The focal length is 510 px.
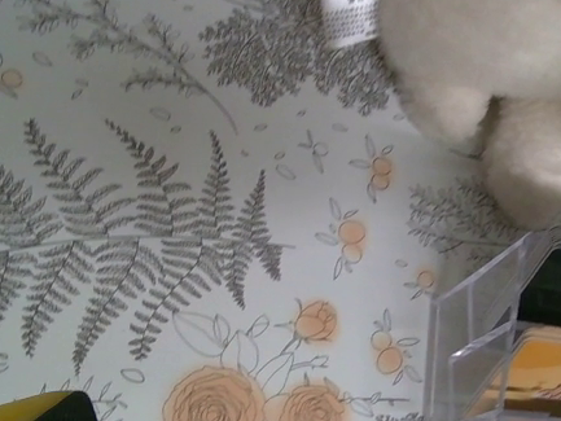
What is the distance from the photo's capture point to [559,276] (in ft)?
0.587

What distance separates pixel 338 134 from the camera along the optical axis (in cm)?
24.4

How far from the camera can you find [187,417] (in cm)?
20.3

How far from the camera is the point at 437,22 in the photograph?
19.6cm

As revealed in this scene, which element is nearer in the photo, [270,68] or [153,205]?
[153,205]

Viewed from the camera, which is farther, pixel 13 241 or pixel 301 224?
pixel 301 224

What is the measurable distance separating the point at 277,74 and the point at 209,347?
0.423 ft

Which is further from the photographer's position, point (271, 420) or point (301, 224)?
point (301, 224)

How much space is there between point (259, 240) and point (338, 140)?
2.46 inches

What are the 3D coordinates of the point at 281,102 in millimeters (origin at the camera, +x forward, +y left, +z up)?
(241, -1, 50)

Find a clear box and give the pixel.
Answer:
(469,319)

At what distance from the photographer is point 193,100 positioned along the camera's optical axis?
232 millimetres

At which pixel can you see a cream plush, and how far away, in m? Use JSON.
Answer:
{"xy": [560, 33], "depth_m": 0.172}

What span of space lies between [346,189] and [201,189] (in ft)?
0.219

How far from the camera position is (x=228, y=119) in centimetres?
23.3

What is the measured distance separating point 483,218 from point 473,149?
0.036m

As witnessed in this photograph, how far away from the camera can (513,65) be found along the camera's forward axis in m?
0.194

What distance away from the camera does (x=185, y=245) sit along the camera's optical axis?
217 millimetres

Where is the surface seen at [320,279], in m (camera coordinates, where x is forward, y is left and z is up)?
(0.226, -0.018, -0.031)
